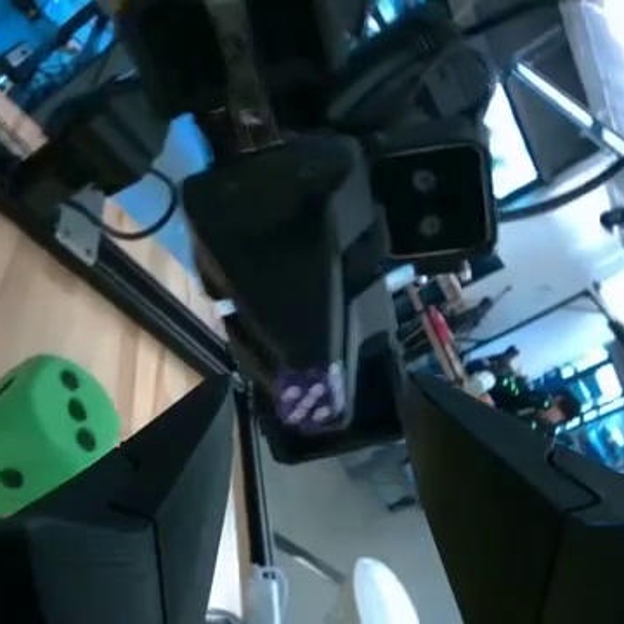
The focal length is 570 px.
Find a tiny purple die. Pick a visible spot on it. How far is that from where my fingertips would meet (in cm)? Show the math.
Where the fingertips would meet: pixel (333, 408), depth ≈ 10.9 cm
Tiny purple die: pixel (312, 399), depth ≈ 13.1 cm
Ahead = object depth - fingertip depth = 13.1 - 10.9 = 2.2 cm
Right of the fingertips ≈ -0.3 cm
Down from the fingertips ≈ 0.2 cm
Straight-line distance = √(ahead² + right² + down²) = √(2.2² + (-0.3)² + 0.2²) = 2.2 cm
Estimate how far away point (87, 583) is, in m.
0.044
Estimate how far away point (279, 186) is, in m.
0.167
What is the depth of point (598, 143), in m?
4.093
